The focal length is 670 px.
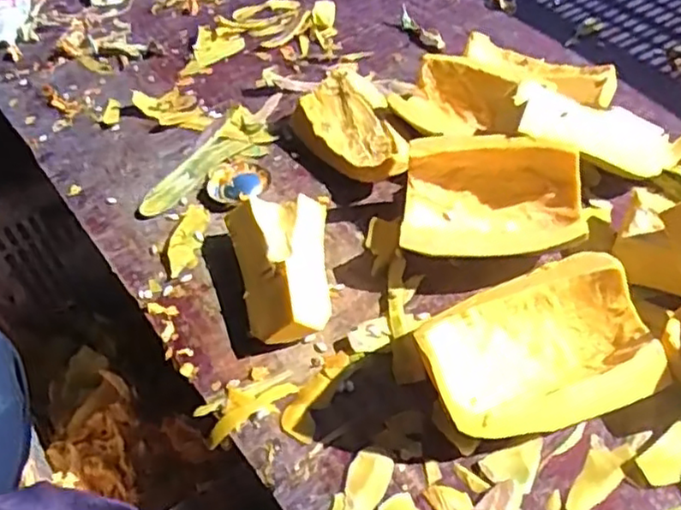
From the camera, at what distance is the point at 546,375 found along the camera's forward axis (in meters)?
0.493

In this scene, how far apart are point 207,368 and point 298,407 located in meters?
0.092

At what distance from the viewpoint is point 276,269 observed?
1.907 feet

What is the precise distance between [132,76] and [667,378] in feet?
2.492

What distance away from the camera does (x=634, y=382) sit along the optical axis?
18.64 inches

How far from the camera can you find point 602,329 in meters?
0.515

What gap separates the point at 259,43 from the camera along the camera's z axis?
0.981m

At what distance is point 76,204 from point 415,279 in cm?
40.1

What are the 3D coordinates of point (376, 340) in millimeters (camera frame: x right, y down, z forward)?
(30, 71, 564)

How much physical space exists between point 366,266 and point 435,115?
9.11 inches

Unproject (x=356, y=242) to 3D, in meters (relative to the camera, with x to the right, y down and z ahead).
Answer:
(0.016, -0.012, 0.654)

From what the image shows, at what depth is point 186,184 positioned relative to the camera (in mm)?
744

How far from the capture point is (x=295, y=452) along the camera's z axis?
20.09 inches

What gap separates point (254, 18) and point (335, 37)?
146 millimetres

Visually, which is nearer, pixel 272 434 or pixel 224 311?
pixel 272 434

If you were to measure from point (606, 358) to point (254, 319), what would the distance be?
283 millimetres

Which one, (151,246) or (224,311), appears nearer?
(224,311)

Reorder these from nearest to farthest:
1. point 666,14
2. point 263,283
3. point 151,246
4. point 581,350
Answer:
point 581,350
point 263,283
point 151,246
point 666,14

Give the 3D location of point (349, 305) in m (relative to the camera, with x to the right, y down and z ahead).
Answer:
(0.008, 0.045, 0.600)

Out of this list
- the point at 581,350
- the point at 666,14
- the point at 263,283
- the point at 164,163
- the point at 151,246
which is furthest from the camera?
the point at 666,14

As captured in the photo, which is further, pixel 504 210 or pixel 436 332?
pixel 504 210

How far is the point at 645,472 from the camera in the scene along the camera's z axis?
466 millimetres

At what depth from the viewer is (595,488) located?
18.25 inches
